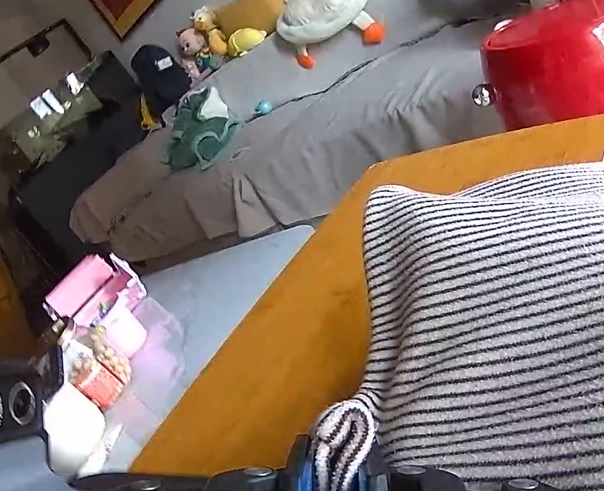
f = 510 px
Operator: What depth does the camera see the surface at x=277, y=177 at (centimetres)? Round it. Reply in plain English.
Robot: The depth of the surface at x=277, y=177 is 142 cm.
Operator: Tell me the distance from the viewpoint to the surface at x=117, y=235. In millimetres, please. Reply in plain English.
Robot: Measured from the camera, the surface at x=117, y=235 is 2221 mm away.
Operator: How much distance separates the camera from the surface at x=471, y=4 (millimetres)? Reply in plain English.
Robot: The distance between the lens and the surface at x=471, y=4 is 1274 mm.
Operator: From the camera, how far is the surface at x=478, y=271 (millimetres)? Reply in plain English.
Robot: In this image, the depth of the surface at x=478, y=271 is roughly 147 mm.
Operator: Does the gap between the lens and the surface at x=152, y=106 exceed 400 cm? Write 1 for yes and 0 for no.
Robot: 0
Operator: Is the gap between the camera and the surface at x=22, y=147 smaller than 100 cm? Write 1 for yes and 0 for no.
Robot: 0
